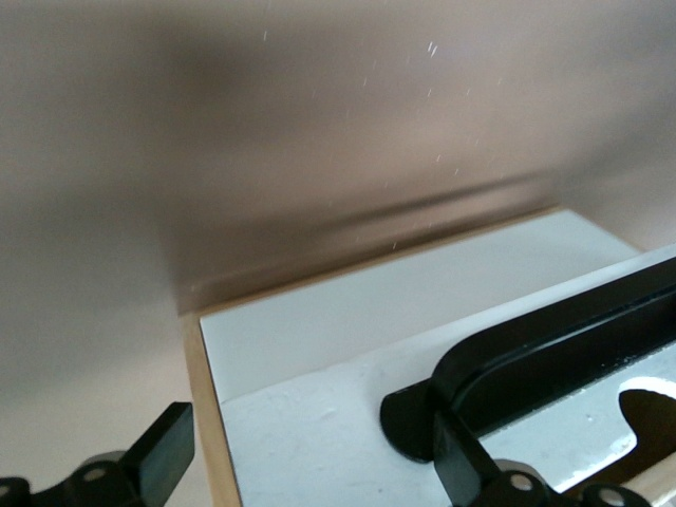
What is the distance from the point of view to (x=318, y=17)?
0.198 meters

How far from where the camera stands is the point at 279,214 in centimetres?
25.1

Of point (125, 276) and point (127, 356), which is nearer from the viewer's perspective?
point (125, 276)

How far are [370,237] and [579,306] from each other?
15.0cm

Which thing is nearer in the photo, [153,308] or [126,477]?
[126,477]

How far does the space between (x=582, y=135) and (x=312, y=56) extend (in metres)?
0.243

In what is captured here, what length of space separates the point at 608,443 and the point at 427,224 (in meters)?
0.178

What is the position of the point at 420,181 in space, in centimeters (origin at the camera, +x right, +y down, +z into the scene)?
(5.5, -5.3, 28.4)

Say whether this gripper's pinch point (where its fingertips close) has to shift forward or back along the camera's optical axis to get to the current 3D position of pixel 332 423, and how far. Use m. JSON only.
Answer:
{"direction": "forward", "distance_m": 0.024}

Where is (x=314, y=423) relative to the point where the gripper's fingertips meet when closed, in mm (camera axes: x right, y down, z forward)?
(-2, 14, 24)

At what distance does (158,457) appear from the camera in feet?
0.400

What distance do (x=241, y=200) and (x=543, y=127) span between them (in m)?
0.230

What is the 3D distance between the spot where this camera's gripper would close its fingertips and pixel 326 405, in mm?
33

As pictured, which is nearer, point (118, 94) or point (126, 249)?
point (118, 94)

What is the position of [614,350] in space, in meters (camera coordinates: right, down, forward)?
(0.127, 0.043, 0.188)

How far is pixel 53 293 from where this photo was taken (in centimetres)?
21.8

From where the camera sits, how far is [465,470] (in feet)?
0.371

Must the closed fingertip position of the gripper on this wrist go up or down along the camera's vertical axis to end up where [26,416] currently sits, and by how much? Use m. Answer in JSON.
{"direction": "down", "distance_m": 0.037}

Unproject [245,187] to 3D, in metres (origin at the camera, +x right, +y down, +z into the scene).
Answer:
(-0.054, -0.040, 0.232)

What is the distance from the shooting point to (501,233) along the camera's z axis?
0.332m

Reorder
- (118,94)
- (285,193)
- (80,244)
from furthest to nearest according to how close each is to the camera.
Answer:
(285,193) > (80,244) > (118,94)

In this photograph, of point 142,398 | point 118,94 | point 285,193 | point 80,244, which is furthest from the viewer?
point 142,398

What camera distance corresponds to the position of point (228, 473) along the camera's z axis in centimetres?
17.2

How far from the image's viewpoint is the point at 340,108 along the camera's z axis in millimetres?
229

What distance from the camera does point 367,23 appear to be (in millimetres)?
209

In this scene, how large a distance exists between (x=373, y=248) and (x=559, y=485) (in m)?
0.181

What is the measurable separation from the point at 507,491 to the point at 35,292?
0.772 ft
